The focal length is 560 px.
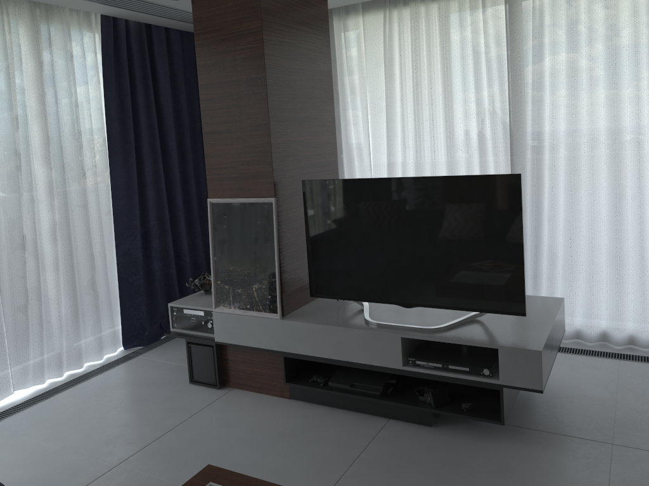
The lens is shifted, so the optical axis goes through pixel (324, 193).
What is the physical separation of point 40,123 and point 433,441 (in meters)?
3.13

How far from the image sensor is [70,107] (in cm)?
394

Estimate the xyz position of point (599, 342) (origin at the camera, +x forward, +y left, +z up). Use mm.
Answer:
(3871, -1900, -1031)

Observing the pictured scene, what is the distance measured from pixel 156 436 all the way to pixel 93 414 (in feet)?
1.84

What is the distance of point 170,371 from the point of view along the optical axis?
152 inches

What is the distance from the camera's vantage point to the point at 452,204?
2851 millimetres

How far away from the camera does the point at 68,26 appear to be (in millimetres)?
3921

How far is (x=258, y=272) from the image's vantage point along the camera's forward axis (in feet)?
10.8

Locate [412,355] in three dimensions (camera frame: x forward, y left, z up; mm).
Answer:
(2874, -454, -834)

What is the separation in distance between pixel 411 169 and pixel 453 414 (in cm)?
210

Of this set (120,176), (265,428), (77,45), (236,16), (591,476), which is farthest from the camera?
(120,176)

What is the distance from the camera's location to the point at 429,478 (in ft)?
8.07

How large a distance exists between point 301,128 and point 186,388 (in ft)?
5.93

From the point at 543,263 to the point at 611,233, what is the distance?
50cm

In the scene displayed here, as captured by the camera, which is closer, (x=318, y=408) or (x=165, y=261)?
(x=318, y=408)

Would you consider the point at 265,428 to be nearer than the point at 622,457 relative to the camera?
No

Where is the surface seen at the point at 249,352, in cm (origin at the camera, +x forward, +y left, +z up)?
(343, 46, -98)

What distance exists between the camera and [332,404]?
317cm

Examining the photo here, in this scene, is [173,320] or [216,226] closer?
[216,226]

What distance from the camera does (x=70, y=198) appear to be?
4.00 meters

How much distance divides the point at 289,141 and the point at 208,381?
161 cm

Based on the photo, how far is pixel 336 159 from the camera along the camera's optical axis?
385cm

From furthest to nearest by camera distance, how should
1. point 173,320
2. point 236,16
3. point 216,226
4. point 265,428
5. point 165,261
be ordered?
point 165,261 → point 173,320 → point 216,226 → point 236,16 → point 265,428
